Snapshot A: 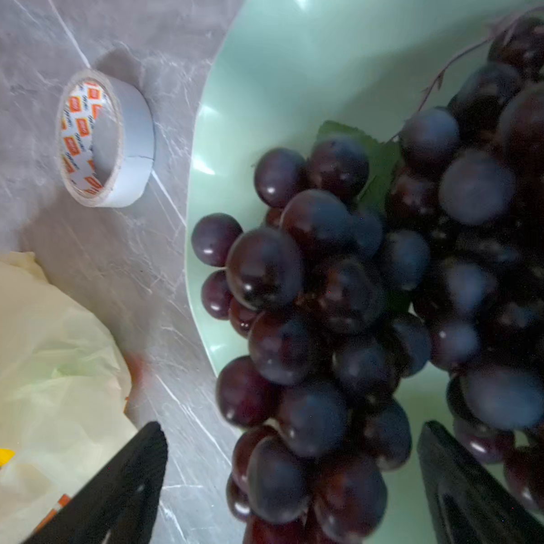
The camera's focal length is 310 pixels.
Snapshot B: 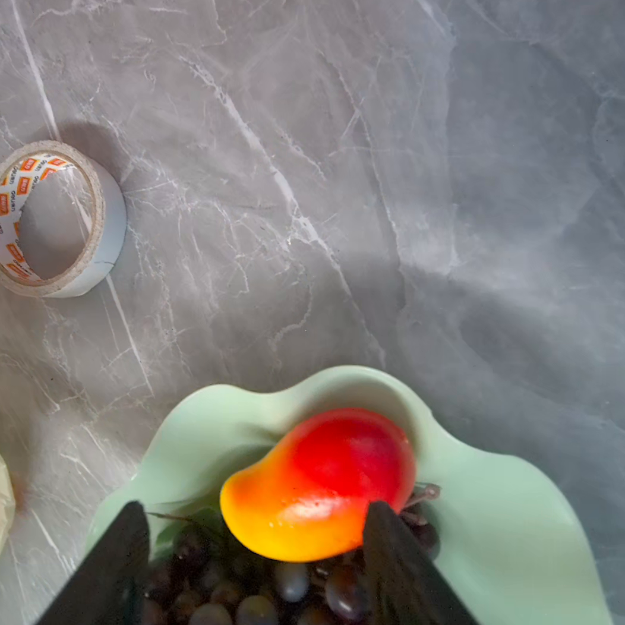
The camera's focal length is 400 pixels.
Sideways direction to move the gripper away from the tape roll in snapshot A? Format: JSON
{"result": "right"}
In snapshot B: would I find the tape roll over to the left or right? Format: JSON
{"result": "left"}
